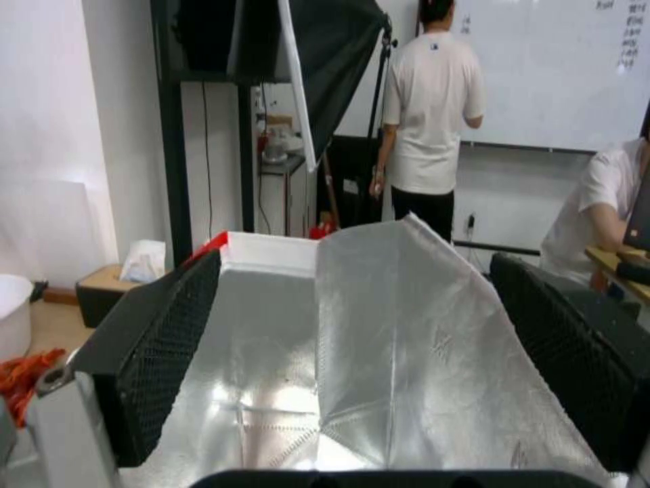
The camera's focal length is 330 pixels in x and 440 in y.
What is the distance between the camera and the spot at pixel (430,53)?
It's 63.3in away.
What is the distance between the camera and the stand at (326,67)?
It's 43.2in away.
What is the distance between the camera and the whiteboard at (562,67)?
It's 76.9in away.
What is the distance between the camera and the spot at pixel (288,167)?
It's 68.9in away.
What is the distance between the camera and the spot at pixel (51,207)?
It's 28.1in away.
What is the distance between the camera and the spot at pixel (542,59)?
It's 77.0in away.
